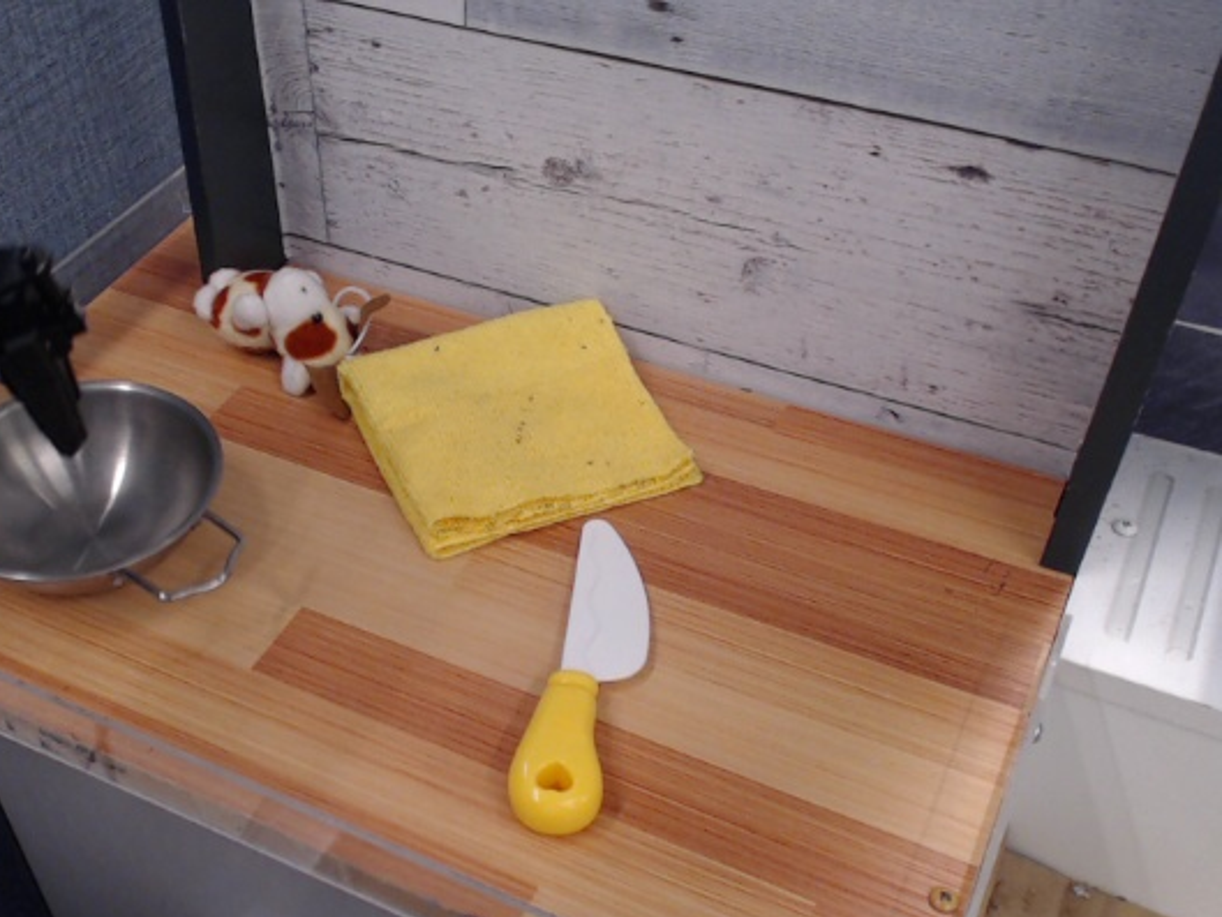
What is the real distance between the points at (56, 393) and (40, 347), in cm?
1.9
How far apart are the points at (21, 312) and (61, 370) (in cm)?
2.1
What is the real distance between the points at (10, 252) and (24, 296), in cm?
1.3
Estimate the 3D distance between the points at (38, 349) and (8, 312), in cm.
1.4
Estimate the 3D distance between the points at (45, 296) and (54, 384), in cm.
2.7
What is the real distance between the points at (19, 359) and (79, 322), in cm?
2.1
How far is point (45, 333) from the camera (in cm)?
41.4
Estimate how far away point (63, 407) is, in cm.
42.7
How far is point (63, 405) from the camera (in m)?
0.426
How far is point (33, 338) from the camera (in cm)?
40.4
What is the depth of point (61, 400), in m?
0.424
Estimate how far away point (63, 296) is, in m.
0.415
